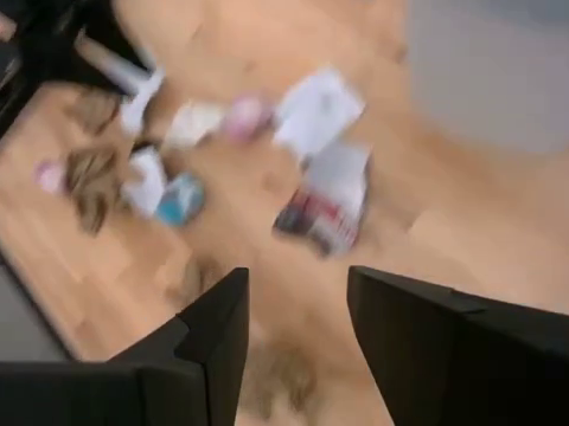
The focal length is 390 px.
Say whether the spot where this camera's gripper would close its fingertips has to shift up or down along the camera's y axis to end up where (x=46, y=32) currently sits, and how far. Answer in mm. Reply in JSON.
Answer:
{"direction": "up", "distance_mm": 161}

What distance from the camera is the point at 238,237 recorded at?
16.46 inches

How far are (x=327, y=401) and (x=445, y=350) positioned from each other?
342mm

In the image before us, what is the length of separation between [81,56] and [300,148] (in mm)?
216

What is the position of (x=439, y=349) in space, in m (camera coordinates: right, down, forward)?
(0.026, 0.023, 0.066)

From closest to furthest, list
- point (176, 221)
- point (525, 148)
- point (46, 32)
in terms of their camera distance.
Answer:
point (46, 32) < point (525, 148) < point (176, 221)

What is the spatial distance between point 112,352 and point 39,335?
0.382 feet

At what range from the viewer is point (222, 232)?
42.4cm

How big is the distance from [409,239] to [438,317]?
315mm

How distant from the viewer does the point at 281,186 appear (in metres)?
0.415

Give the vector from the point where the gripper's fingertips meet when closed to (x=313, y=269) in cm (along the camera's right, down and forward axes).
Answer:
(2.5, 3.8, 28.1)

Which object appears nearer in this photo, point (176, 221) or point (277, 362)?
point (277, 362)

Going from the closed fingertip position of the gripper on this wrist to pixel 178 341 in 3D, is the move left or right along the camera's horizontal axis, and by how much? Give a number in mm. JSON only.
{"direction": "left", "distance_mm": 22}

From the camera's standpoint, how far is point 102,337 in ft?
1.456

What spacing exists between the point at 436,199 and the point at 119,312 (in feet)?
1.224

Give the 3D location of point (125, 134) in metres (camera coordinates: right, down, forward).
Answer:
(-0.207, -0.102, 0.484)

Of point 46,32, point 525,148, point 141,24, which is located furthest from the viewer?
point 141,24

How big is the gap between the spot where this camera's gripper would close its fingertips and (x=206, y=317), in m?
0.042

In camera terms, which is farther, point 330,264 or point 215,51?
point 215,51

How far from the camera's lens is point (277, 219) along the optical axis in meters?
0.372

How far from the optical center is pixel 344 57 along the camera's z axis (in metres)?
0.422

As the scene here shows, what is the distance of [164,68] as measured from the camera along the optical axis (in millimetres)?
486

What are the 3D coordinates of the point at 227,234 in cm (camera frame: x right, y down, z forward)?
(-6.4, 2.4, 42.3)

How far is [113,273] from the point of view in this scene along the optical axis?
0.455m

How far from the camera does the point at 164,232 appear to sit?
444mm

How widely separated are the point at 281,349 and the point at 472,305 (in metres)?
0.341

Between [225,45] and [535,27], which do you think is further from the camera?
[225,45]
